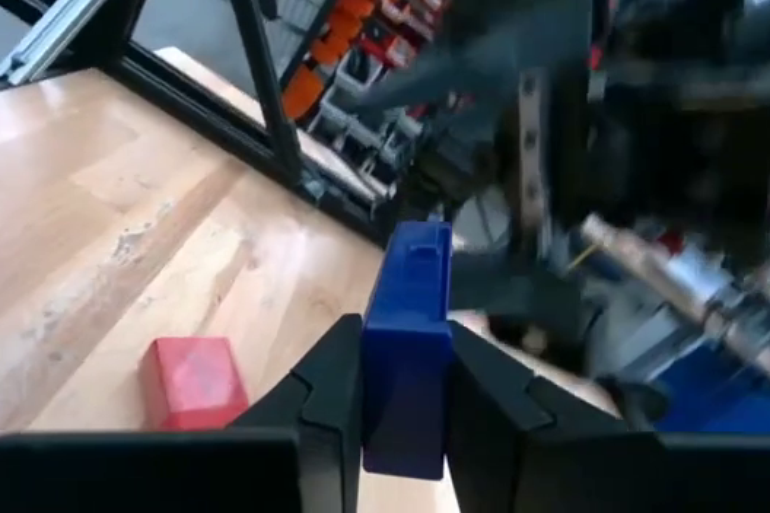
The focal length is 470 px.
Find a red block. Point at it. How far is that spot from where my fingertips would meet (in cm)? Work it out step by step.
Where the fingertips would meet: at (395, 331), depth: about 10.9 cm
Red block: at (191, 381), depth: about 24.0 cm
Ahead = object depth - fingertip depth = 24.0 - 10.9 = 13.1 cm
Right of the fingertips: about -9.1 cm
Down from the fingertips: about 4.8 cm
Distance = sqrt(ahead^2 + right^2 + down^2) = sqrt(13.1^2 + (-9.1)^2 + 4.8^2) = 16.7 cm
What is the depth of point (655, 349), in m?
2.762
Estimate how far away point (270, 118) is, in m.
0.478
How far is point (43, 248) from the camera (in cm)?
27.9
